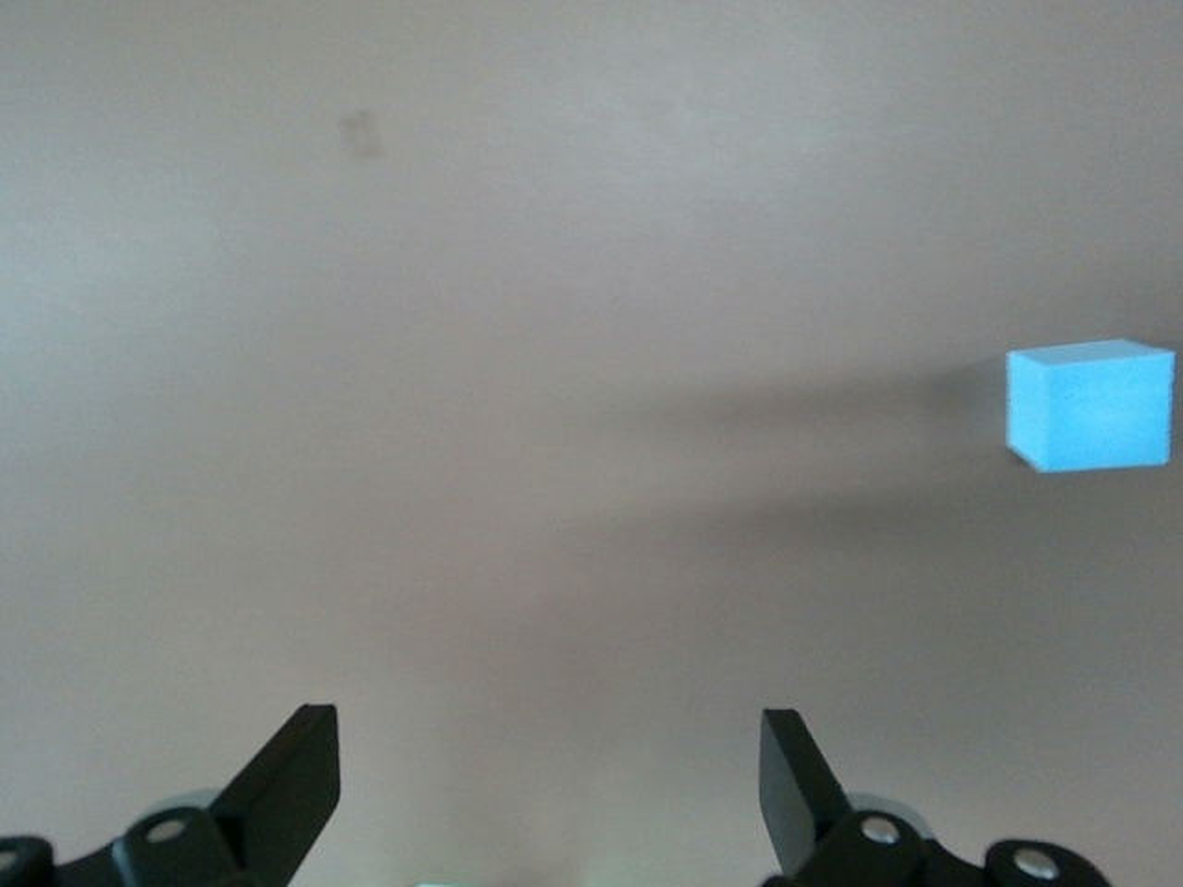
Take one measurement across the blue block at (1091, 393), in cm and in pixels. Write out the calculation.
Real span ≈ 7.2 cm
Edges: (1091, 342), (1091, 468)
Span in pixels = 468 − 342 = 126 px
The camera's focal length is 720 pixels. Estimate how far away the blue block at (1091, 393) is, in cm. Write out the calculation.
Distance from the camera = focal length × real span / span in pixels = 720 × 7.2 / 126 = 41.1 cm
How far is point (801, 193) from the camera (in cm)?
42.6
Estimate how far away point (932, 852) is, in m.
0.10
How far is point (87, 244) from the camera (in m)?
0.54
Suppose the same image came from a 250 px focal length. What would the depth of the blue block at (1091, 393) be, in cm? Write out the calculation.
Distance from the camera = focal length × real span / span in pixels = 250 × 7.2 / 126 = 14.3 cm
